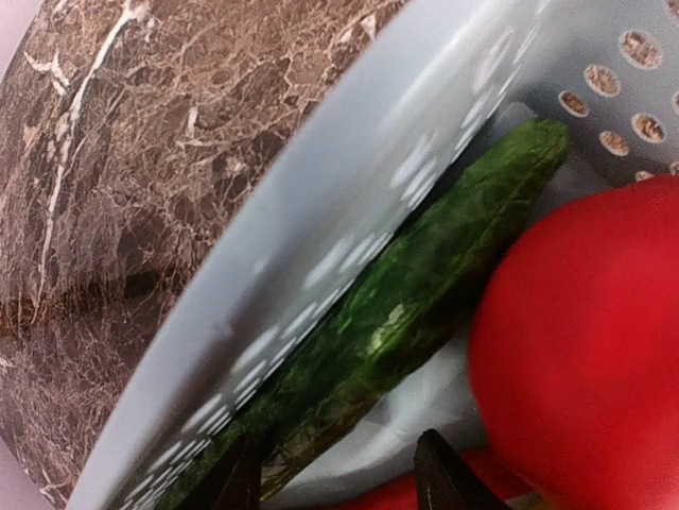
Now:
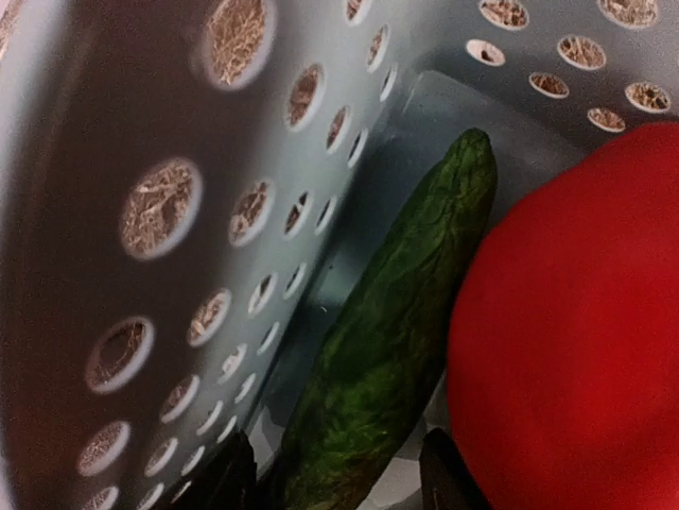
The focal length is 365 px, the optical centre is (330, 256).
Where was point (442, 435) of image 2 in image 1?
on the gripper
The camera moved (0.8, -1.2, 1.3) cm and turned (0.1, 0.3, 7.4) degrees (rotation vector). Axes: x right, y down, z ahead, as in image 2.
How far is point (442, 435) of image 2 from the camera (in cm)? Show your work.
Same point in image 1: it moves with the camera, so can't triangulate
Depth by eye ≈ 8.4 cm
